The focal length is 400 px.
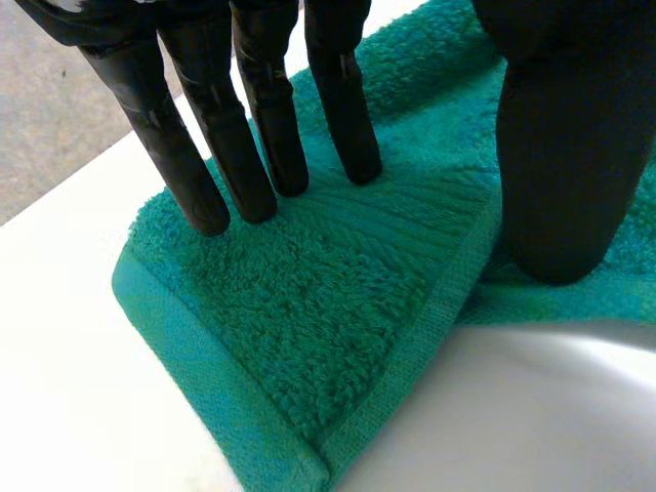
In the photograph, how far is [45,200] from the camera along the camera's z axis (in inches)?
19.70

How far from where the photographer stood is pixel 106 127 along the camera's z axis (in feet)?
1.818

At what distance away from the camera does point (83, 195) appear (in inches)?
18.41

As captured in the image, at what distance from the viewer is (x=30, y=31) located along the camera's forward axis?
480 millimetres

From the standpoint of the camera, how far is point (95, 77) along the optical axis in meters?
0.529

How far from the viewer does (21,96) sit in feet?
1.625

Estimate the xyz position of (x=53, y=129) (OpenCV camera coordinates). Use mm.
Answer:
(-361, -157, 523)

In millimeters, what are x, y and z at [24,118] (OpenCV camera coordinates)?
(-386, -166, 504)

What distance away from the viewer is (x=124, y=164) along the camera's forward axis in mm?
486

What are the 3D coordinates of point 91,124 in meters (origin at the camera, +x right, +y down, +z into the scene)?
(-0.323, -0.170, 0.543)

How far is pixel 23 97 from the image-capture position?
0.497 meters

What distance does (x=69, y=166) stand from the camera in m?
0.546
